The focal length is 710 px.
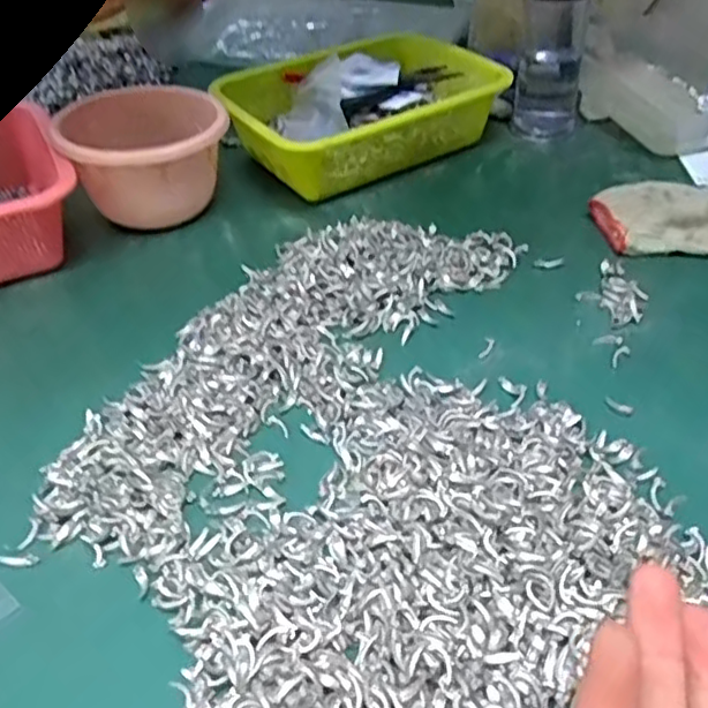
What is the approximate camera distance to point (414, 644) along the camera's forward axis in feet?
1.090

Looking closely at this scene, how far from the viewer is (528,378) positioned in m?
0.483

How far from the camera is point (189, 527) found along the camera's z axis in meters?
0.399

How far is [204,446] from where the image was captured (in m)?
0.443

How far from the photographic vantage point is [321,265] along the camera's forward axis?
568mm

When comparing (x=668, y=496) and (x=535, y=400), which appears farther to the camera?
(x=535, y=400)

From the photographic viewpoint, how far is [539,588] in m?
0.351

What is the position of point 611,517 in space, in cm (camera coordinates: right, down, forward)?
(13.8, 8.7, 38.2)

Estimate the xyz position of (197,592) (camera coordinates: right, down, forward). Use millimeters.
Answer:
(-80, 121, 364)

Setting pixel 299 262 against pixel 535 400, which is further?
pixel 299 262

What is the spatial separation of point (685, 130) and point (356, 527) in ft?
2.169

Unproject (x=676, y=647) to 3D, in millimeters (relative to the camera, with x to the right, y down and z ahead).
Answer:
(78, 71, 174)

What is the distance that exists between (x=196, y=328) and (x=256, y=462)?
0.146m

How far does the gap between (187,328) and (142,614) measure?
231 mm

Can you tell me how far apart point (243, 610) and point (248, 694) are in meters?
0.039

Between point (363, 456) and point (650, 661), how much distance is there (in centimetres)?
26.5

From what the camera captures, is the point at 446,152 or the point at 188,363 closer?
the point at 188,363

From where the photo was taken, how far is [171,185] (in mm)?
611

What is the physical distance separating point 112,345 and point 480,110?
445 millimetres

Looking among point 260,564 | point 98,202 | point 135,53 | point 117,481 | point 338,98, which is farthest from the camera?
point 135,53

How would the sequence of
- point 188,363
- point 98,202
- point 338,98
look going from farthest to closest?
point 338,98, point 98,202, point 188,363

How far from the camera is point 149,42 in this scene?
3.133 ft

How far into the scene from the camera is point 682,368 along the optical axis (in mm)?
478
